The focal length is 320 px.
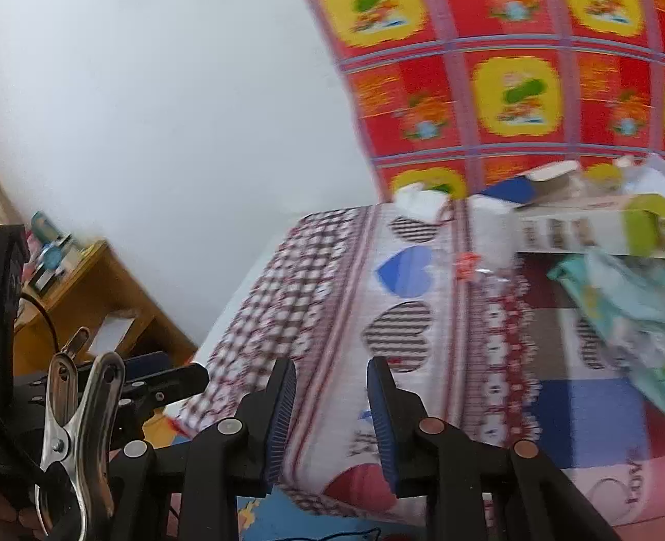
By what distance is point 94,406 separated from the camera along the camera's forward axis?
62mm

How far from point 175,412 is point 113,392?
1.065 feet

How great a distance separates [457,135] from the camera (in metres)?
0.371

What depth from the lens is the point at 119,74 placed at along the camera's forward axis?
1.428 ft

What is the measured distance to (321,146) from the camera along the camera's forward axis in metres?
0.458

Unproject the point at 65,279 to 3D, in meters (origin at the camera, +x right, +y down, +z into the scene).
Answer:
(-1.034, 0.019, 0.906)

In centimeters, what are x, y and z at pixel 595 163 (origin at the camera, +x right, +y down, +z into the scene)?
(36.2, -15.4, 30.8)

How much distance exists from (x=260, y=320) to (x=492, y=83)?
41.8 cm

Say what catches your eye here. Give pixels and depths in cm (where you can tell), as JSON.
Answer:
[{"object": "teal plastic wrapper", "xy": [642, 320]}, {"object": "white tissue wad", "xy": [418, 201], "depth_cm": 41.5}, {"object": "wooden desk", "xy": [90, 290], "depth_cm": 117.3}, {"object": "small red wrapper", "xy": [465, 264], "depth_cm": 30.6}]

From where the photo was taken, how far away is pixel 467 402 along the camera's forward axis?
231mm

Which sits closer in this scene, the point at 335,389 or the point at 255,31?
the point at 335,389

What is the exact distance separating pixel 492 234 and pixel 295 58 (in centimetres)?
33.8

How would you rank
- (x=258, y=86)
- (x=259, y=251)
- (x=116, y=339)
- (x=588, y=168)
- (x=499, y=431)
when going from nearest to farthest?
(x=499, y=431) < (x=588, y=168) < (x=258, y=86) < (x=259, y=251) < (x=116, y=339)

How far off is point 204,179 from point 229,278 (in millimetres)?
312

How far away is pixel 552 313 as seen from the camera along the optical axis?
0.832ft

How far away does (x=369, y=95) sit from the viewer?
36.5cm

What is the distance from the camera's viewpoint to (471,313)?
0.294 m

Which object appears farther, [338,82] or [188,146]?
[188,146]
